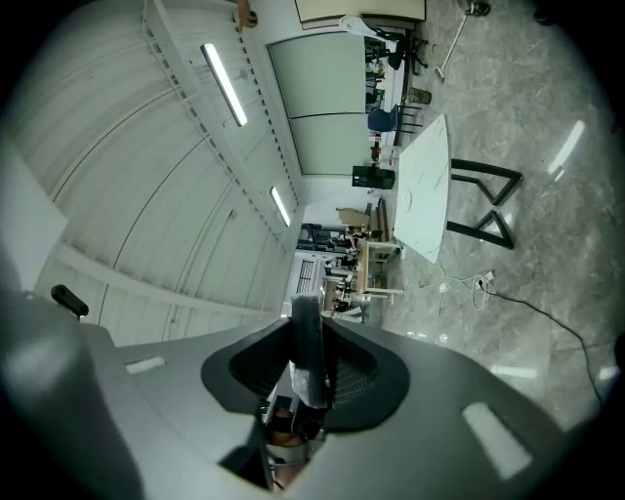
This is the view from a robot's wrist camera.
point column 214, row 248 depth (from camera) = 1.93 m
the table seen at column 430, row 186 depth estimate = 0.63 m
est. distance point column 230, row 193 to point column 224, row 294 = 1.64 m
